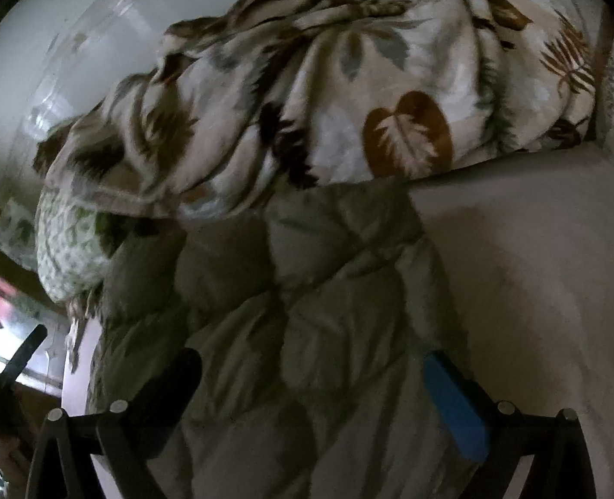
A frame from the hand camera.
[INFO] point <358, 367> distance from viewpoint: 0.158 m
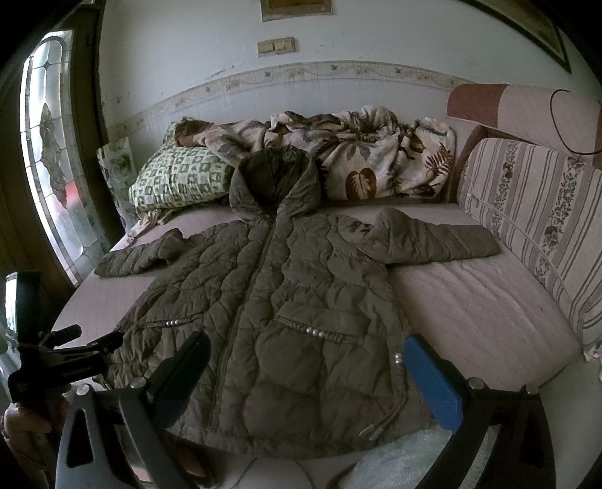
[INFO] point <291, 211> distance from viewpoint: 0.661 m
